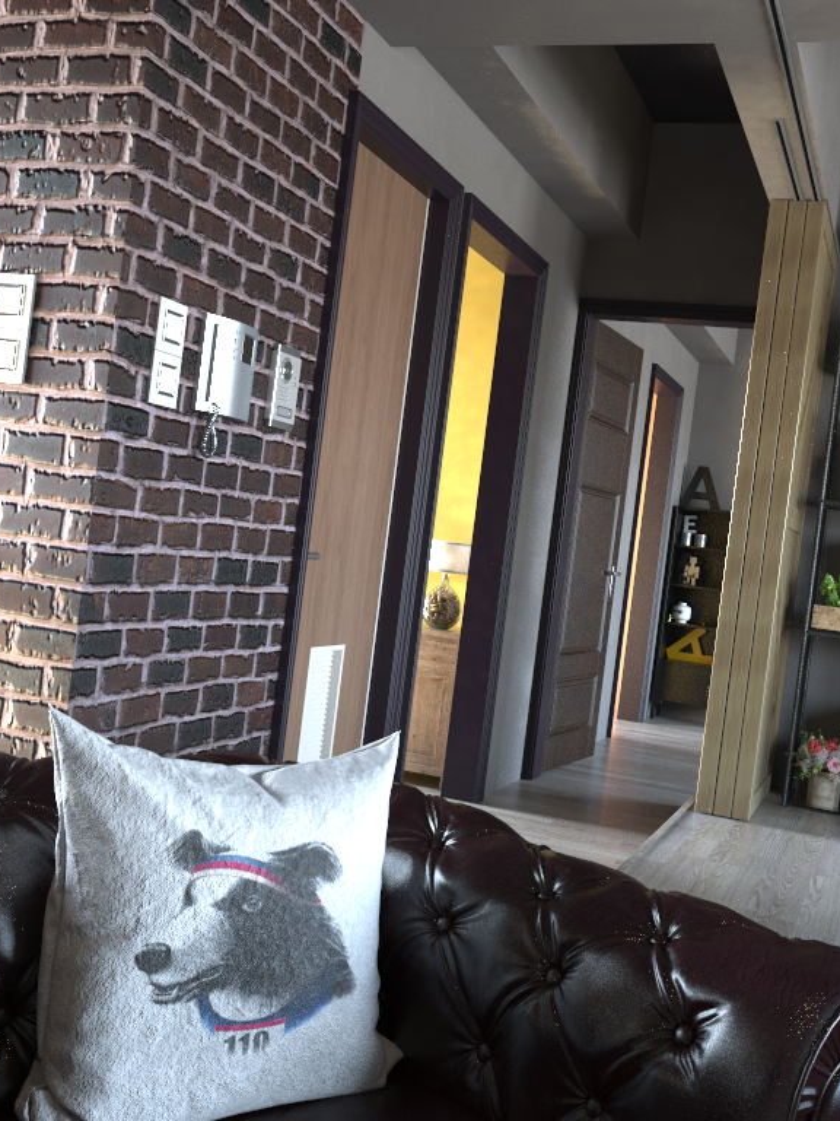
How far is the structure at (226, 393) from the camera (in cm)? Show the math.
Endpoints: (227, 317), (211, 457)
Real span ≈ 37.5 cm
Apparent span = √((227 − 211)² + (457 − 317)²) = 141 px
Focal length ≈ 1290 px
Depth = focal length × real span ÷ apparent span = 1290 × 37.5 ÷ 141 = 343.1 cm
